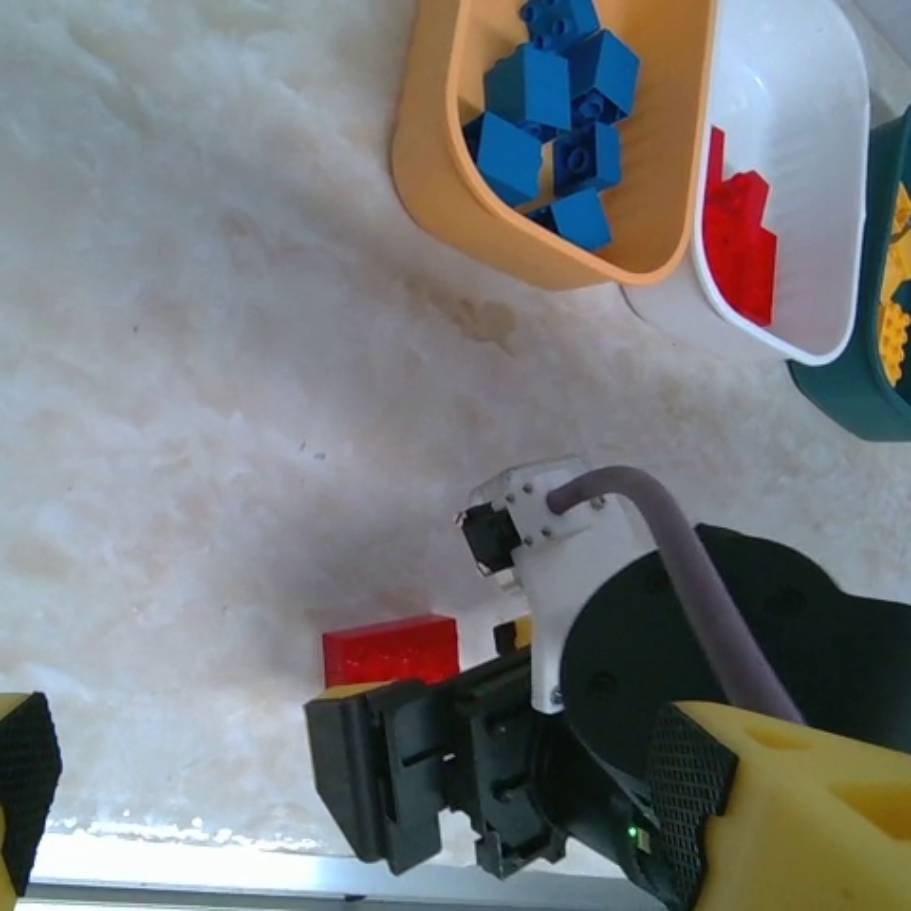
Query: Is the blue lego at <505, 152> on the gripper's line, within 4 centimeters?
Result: No
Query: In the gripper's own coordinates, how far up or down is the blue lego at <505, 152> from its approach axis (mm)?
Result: 48 millimeters up
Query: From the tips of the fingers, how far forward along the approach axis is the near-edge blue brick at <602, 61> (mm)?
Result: 396 millimeters
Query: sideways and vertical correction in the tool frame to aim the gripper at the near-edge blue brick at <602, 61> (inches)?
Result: 5.4 inches to the right and 3.6 inches up
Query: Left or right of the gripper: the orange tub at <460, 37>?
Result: Right
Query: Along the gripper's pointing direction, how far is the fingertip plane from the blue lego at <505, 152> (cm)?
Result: 32.9 centimeters
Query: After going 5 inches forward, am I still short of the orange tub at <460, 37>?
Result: Yes
